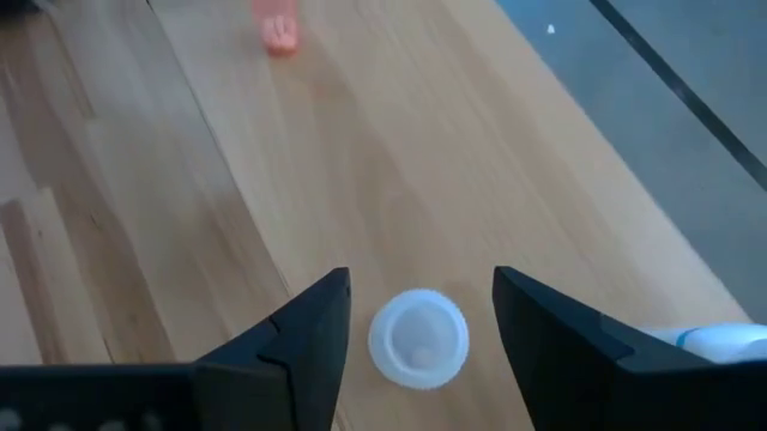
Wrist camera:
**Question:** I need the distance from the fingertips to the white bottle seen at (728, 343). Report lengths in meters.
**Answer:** 0.100

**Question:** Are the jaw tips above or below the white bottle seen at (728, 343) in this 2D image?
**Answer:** above

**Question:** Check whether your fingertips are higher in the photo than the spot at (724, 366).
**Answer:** yes

